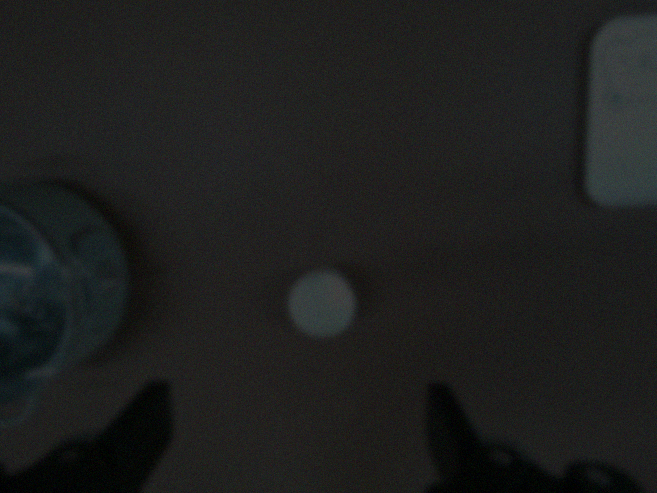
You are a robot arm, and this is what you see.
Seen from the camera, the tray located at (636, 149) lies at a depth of 53.5 cm.
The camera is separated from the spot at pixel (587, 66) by 52.2 cm.
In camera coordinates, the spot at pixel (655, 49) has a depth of 51.4 cm.
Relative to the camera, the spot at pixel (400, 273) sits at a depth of 57.7 cm.
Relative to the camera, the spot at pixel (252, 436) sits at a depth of 62.7 cm.
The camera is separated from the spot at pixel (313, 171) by 55.6 cm.
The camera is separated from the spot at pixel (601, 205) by 55.1 cm.
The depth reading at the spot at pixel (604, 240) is 55.9 cm.
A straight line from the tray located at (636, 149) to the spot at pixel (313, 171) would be 40.2 cm long.
